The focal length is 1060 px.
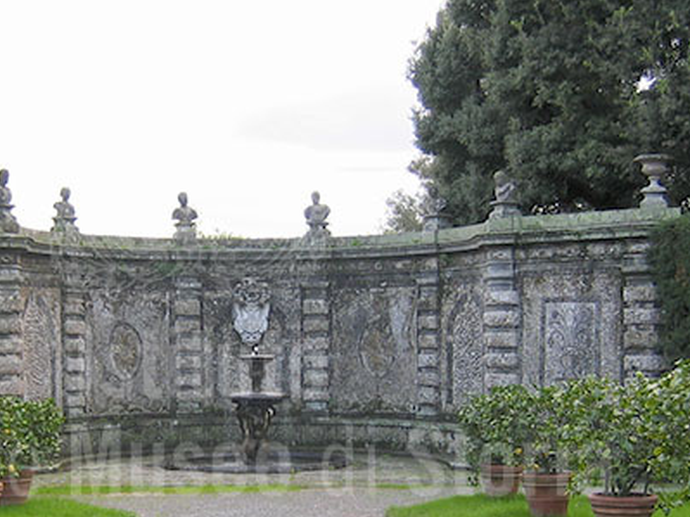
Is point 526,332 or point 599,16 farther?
point 599,16

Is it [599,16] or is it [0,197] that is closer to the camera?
[0,197]

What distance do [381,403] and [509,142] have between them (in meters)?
6.19

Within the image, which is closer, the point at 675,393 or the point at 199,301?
the point at 675,393

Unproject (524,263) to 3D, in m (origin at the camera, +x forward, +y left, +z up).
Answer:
(17.95, -2.96, -0.11)

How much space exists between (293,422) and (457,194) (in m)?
7.32

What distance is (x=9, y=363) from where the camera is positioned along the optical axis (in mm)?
17260

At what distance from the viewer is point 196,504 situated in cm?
1383

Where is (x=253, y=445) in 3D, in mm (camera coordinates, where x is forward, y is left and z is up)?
(18595, 1632, -3331)

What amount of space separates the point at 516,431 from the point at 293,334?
8893 millimetres

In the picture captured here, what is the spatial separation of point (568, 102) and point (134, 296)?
9.34 metres

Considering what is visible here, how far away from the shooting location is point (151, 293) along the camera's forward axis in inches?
810

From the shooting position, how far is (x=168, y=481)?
52.6 feet

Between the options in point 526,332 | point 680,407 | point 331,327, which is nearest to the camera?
point 680,407

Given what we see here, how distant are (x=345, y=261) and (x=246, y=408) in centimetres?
392

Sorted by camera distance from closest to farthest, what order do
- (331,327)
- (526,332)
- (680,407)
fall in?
1. (680,407)
2. (526,332)
3. (331,327)

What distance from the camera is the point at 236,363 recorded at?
21.0 meters

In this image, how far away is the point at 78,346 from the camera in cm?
1927

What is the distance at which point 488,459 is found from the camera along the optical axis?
538 inches

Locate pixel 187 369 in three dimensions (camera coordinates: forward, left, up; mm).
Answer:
(20616, 3112, -2187)

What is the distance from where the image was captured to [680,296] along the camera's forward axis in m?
16.3

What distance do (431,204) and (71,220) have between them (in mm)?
12519

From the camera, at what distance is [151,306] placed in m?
20.6
